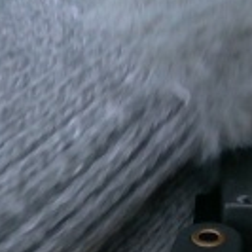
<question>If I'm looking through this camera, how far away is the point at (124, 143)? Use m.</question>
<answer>around 0.075 metres</answer>
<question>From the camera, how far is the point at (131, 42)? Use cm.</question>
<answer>around 8.4 centimetres</answer>
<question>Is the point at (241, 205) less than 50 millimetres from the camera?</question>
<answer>no</answer>
